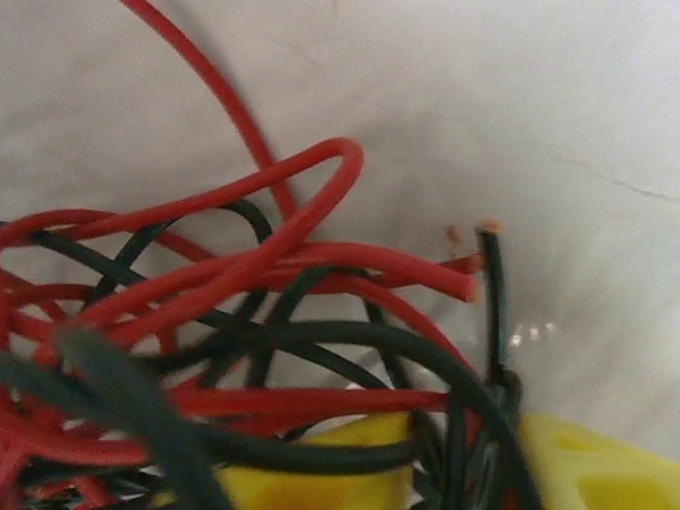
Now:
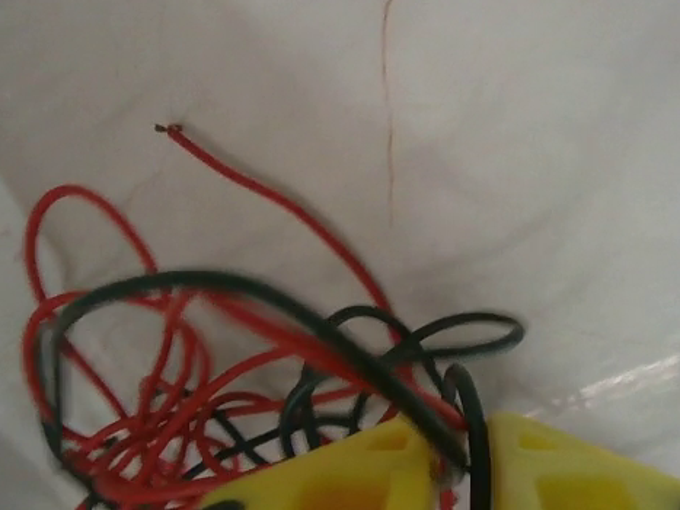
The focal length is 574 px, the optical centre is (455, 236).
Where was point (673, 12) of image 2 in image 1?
out of view
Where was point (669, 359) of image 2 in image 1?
out of view
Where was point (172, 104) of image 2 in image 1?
out of view
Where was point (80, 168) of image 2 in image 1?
out of view
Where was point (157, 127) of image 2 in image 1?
out of view
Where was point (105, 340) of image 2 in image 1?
out of view
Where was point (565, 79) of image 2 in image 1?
out of view
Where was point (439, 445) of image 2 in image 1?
on the gripper
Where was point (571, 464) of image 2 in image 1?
on the gripper
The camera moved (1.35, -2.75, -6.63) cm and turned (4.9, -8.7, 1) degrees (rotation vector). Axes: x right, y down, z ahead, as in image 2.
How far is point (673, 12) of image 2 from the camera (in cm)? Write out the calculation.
Match in image 1: out of view, so can't triangulate
Depth by eye ≈ 13.9 cm
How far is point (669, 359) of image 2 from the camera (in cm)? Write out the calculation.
Match in image 1: out of view, so can't triangulate
Depth by eye ≈ 16.0 cm
